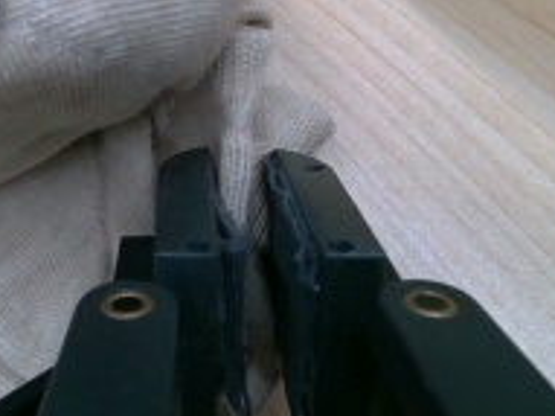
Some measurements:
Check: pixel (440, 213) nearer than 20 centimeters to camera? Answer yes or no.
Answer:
Yes
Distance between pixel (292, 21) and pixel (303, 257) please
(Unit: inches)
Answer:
About 3.0 inches
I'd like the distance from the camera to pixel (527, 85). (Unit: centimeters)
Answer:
About 13.4 centimeters
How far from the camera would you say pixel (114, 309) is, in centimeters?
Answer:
About 6.3 centimeters
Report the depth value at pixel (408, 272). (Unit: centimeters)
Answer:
About 11.6 centimeters
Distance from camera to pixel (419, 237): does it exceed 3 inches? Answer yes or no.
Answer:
Yes
